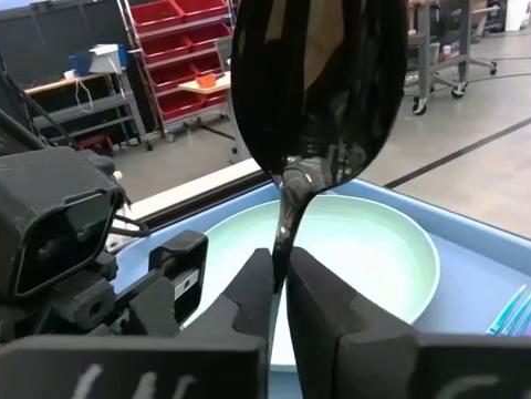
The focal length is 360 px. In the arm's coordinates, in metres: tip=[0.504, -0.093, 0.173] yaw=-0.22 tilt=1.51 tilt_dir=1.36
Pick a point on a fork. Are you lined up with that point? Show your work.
Fork: at (522, 315)
Spot straight below the gripper: (272, 261)
Gap right in the image ~ 0.170 m
Gap up in the image ~ 0.118 m (measured parallel to the ground, though from here the point appears below the landing spot)
Image right, in the arm's axes = (cos(yaw), sin(yaw)) = (cos(-0.22), sin(-0.22)) = (0.976, -0.218)
Image up, in the arm's axes = (-sin(yaw), cos(yaw)) = (0.218, 0.976)
Move = gap right * image right + gap up * image up = 0.170 * (0.976, -0.218) + 0.118 * (0.218, 0.976) = (0.192, 0.078) m
Target = tip + move = (0.504, -0.093) + (0.192, 0.078) = (0.696, -0.015) m
Distance to move = sqrt(0.192**2 + 0.078**2) = 0.207 m
Lined up (within 0.02 m)? 0.207 >= 0.02, so no
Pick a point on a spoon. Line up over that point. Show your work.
Spoon: at (319, 49)
Spot straight below the gripper: (272, 261)
Gap right in the image ~ 0.021 m
Gap up in the image ~ -0.007 m (measured parallel to the ground, though from here the point appears above the landing spot)
Image right, in the arm's axes = (cos(yaw), sin(yaw)) = (cos(-0.22), sin(-0.22)) = (0.976, -0.218)
Image up, in the arm's axes = (-sin(yaw), cos(yaw)) = (0.218, 0.976)
Move = gap right * image right + gap up * image up = 0.021 * (0.976, -0.218) + (-0.007) * (0.218, 0.976) = (0.019, -0.011) m
Target = tip + move = (0.504, -0.093) + (0.019, -0.011) = (0.523, -0.104) m
Distance to move = sqrt(0.019**2 + (-0.011)**2) = 0.022 m
Already lined up (within 0.02 m)? 0.022 >= 0.02, so no
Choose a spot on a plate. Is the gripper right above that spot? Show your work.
Plate: at (365, 239)
Spot straight below the gripper: (272, 261)
Gap right in the image ~ 0.091 m
Gap up in the image ~ 0.238 m
Image right, in the arm's axes = (cos(yaw), sin(yaw)) = (cos(-0.22), sin(-0.22)) = (0.976, -0.218)
Image up, in the arm's axes = (-sin(yaw), cos(yaw)) = (0.218, 0.976)
Move = gap right * image right + gap up * image up = 0.091 * (0.976, -0.218) + 0.238 * (0.218, 0.976) = (0.141, 0.212) m
Target = tip + move = (0.504, -0.093) + (0.141, 0.212) = (0.645, 0.119) m
Distance to move = sqrt(0.141**2 + 0.212**2) = 0.255 m
Lined up (within 0.02 m)? 0.255 >= 0.02, so no
